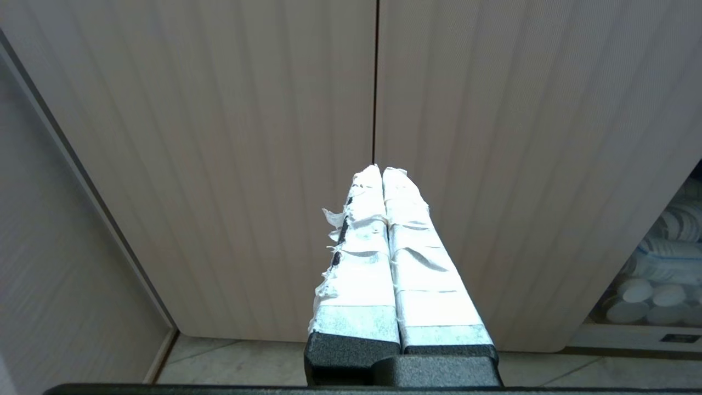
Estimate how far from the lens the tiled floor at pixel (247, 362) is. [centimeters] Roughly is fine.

82 centimeters

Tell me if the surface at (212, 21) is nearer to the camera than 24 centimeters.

nope

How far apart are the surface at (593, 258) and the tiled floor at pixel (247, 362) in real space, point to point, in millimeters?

729 millimeters

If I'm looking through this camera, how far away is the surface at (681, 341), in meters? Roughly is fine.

0.74 meters

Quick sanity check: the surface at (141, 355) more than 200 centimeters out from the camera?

nope

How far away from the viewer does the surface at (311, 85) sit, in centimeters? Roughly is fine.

41 centimeters

